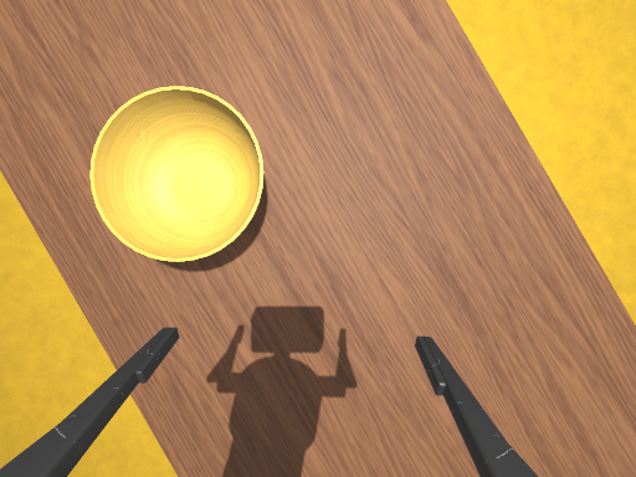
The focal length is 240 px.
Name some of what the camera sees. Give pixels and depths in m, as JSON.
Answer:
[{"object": "bowl", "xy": [177, 174], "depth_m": 0.260}]

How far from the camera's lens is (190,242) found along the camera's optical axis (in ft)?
0.795

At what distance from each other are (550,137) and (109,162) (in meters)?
1.293

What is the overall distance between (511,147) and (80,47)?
18.95 inches

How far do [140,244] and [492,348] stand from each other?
0.371m

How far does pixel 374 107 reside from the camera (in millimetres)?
260

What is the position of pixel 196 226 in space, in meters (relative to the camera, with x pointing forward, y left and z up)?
(0.257, 0.129, 0.013)

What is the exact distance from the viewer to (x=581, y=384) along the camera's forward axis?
259 millimetres

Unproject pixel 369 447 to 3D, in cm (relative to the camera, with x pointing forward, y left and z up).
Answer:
(26.3, -5.6, -22.9)

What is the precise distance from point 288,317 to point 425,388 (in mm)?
167

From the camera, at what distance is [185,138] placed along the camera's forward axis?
25.3 cm

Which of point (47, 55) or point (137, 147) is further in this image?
point (47, 55)

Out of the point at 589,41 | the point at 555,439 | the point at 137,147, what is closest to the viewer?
the point at 137,147

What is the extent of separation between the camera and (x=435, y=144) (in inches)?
10.20

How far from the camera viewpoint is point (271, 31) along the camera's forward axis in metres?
0.261

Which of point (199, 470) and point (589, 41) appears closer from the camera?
point (199, 470)

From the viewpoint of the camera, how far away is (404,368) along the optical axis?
262 millimetres

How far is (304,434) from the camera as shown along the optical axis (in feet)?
0.867
